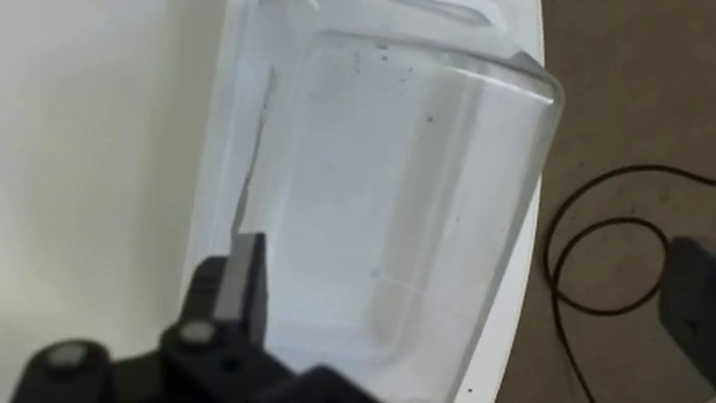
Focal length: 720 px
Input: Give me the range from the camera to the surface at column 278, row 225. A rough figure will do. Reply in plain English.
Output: The range from the camera to the surface at column 278, row 225 is 295 millimetres.
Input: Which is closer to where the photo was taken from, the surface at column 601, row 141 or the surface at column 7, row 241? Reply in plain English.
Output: Comparing the surface at column 601, row 141 with the surface at column 7, row 241, the nearer to the camera is the surface at column 7, row 241.
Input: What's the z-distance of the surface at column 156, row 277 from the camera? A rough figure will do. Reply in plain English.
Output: Relative to the camera, the surface at column 156, row 277 sits at a depth of 303 millimetres.
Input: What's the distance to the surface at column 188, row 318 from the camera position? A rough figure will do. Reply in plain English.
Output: Measured from the camera, the surface at column 188, row 318 is 122 millimetres away.
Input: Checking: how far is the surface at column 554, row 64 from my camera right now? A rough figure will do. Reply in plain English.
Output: The range from the camera to the surface at column 554, row 64 is 1085 millimetres.
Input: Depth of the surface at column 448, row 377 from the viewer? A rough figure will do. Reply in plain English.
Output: The camera is separated from the surface at column 448, row 377 by 316 millimetres.
